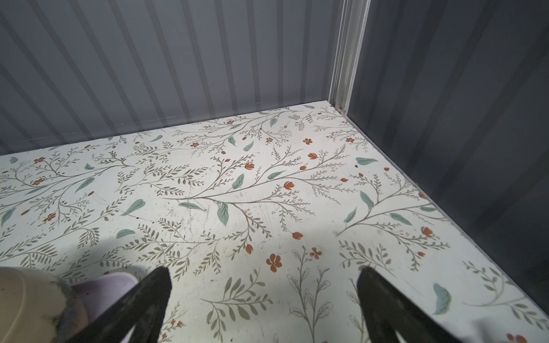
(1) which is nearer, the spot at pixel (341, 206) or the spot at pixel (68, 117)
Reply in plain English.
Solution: The spot at pixel (341, 206) is nearer.
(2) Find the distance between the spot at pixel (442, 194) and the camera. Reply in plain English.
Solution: Roughly 27.4 centimeters from the viewpoint.
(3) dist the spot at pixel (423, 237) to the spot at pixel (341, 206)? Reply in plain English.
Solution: Around 8.9 centimeters, point to point.
